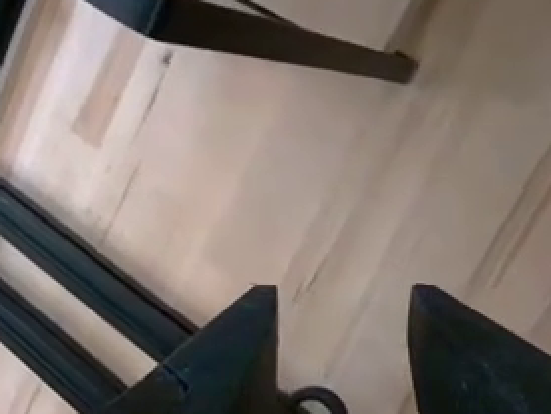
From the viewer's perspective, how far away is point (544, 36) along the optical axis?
263 millimetres

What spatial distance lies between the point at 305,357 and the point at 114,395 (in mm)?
110

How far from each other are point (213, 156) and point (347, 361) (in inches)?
4.84

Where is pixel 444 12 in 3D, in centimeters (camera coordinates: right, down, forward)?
(7.5, -8.6, 28.1)

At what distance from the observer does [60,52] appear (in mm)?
381

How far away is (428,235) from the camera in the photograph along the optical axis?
286 millimetres

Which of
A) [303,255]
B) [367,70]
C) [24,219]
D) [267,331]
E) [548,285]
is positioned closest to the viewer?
[267,331]

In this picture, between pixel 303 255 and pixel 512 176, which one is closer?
pixel 512 176

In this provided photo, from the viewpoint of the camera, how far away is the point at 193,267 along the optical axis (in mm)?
342

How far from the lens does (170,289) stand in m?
0.350

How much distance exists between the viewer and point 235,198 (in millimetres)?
330

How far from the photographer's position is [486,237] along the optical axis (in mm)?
275

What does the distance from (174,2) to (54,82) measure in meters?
0.272

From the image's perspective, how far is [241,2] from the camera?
0.926 ft

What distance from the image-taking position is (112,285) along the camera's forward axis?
349 millimetres

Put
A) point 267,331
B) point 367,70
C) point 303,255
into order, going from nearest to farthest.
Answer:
point 267,331 < point 367,70 < point 303,255

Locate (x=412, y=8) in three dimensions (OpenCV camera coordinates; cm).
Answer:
(5.3, -7.7, 24.9)

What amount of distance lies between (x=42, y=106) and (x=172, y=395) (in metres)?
0.354

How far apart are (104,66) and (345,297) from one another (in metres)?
0.189

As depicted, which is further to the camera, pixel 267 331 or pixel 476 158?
pixel 476 158

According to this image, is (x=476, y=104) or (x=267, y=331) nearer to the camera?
(x=267, y=331)

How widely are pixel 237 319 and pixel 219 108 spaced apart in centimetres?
25.4

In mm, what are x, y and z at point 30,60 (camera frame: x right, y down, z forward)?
(-148, -88, 392)
